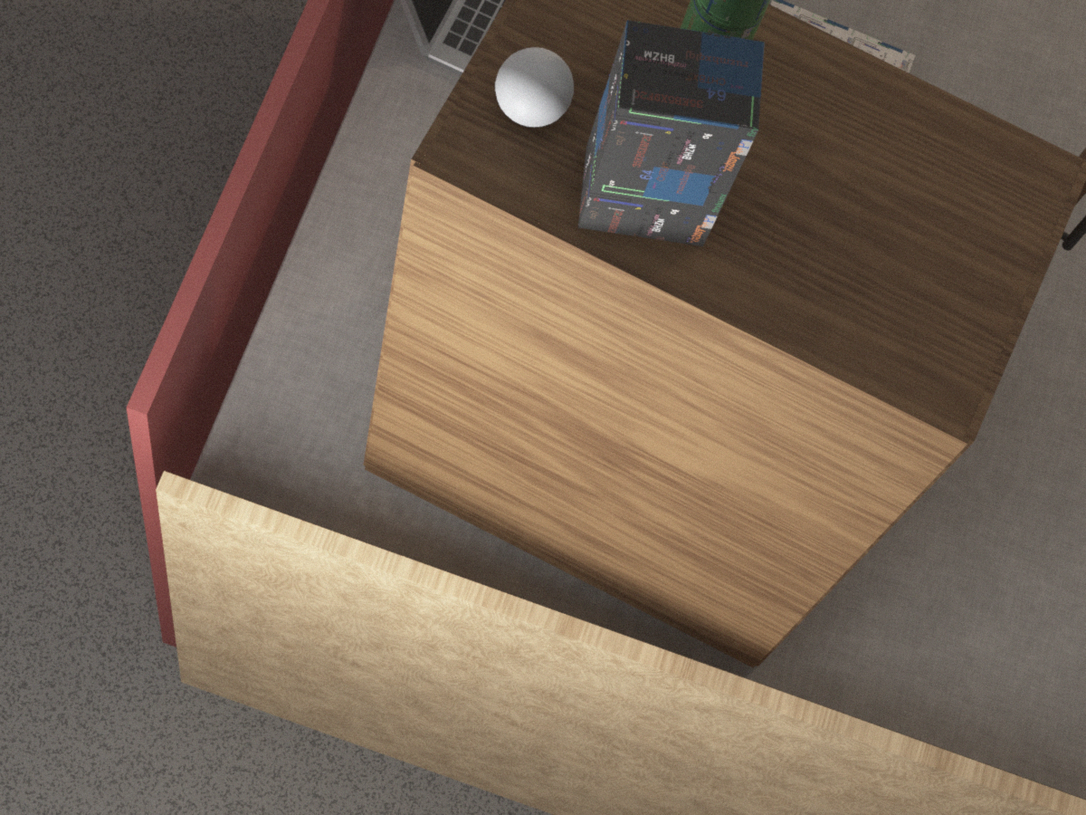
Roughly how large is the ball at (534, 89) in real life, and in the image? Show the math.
Actual size ≈ 5.6 cm
Opposite edges: (534, 47), (534, 126)
Size in pixels = 126 − 47 = 79 px
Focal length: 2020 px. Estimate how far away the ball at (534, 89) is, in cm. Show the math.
Distance = focal length × actual size ÷ size in pixels = 2020 × 5.6 ÷ 79 = 143.2 cm
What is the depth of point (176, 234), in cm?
286.5
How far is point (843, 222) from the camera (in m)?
1.486
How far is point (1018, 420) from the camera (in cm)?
218.4
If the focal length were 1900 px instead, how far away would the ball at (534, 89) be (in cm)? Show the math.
Distance = focal length × actual size ÷ size in pixels = 1900 × 5.6 ÷ 79 = 134.7 cm
